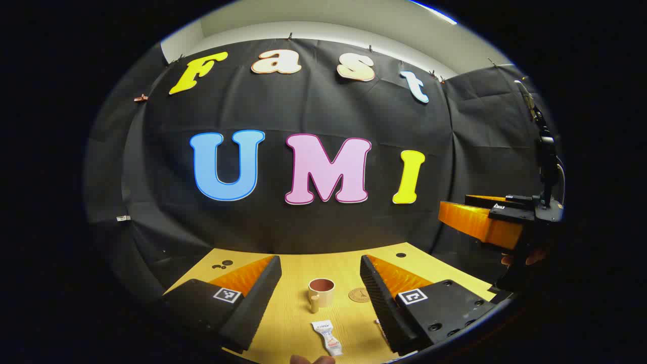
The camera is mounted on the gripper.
Question: Please give distance of the spot at pixel [315, 279] from the spot at pixel [240, 106]. Use centimeters.
Answer: 78.2 cm.

Question: How far from the camera would you say the spot at pixel [315, 279] is? Use centimeters.
Answer: 40.7 cm.

Question: Verify: the spot at pixel [306, 292] has smaller depth from the camera than the spot at pixel [309, 121]. Yes or no?
Answer: Yes.

Question: Check which of the spot at pixel [350, 295] and the spot at pixel [240, 106] is farther from the camera.
Answer: The spot at pixel [240, 106].

Question: Estimate the camera's range to the spot at pixel [316, 181]. Use centimeters.
Answer: 65.4 cm.

Question: depth of the spot at pixel [273, 73]
Use centimeters.
Answer: 54.6 cm.

Question: Using depth, how far is the spot at pixel [306, 292] from the spot at pixel [350, 295]? Use centimeters.
Answer: 15.0 cm.

Question: Quick check: how far is the spot at pixel [273, 73] from the spot at pixel [316, 181]? Use centimeters.
Answer: 61.6 cm.

